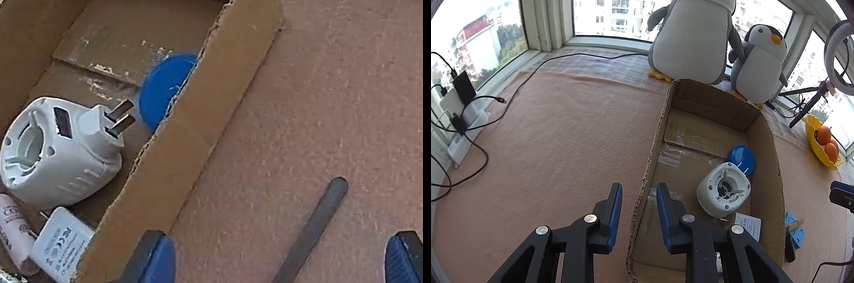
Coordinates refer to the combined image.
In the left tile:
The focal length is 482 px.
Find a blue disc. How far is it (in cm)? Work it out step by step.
Location: (164, 78)
Edge pixels: (141, 121), (180, 53)
Size in pixels = √((180 - 141)² + (121 - 53)²) = 78 px
Actual size ≈ 4.5 cm
Distance from the camera = focal length × actual size / size in pixels = 482 × 4.5 / 78 = 27.8 cm
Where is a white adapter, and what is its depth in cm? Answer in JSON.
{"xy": [63, 241], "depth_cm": 22.4}
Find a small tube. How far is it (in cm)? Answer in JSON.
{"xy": [8, 218], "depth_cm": 24.5}
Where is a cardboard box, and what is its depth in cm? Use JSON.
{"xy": [197, 106], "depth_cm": 22.8}
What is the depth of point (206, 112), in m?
0.24
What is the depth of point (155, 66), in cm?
27.3
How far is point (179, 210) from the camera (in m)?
0.25
